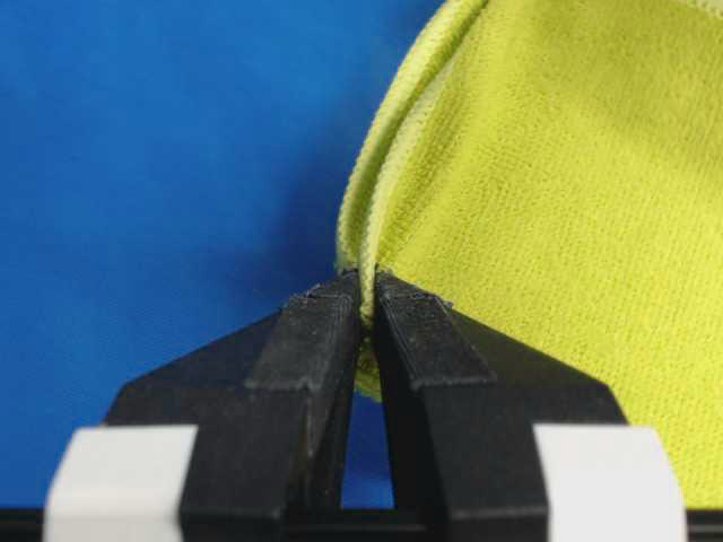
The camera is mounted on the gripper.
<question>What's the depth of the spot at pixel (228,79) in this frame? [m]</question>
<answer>0.216m</answer>
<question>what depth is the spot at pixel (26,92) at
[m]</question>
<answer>0.220m</answer>
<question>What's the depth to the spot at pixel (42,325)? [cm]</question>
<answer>19.8cm</answer>
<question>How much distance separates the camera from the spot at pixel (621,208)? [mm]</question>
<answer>183mm</answer>
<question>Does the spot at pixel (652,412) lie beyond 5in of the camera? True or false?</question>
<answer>true</answer>
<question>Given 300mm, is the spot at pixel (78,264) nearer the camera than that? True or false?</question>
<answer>true</answer>
